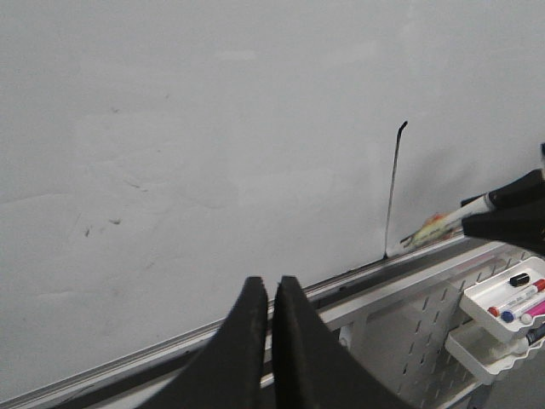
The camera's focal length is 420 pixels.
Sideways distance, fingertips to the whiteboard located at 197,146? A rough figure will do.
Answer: 5 cm left.
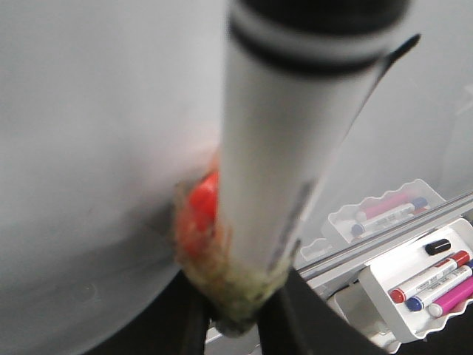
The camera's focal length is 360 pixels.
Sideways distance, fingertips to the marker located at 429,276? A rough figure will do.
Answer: 24 cm right.
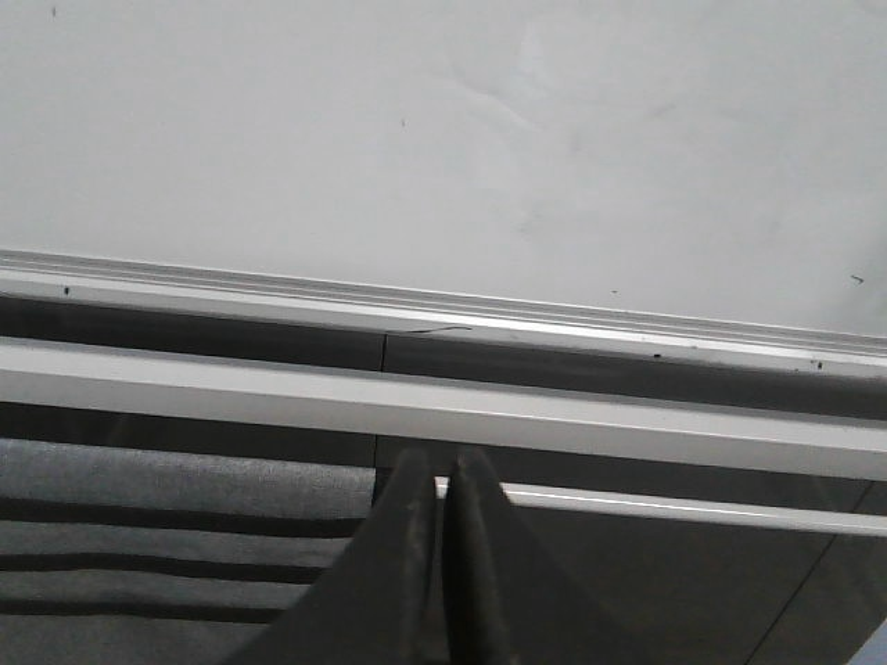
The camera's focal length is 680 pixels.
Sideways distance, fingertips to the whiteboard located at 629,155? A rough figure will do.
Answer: 6 cm right.
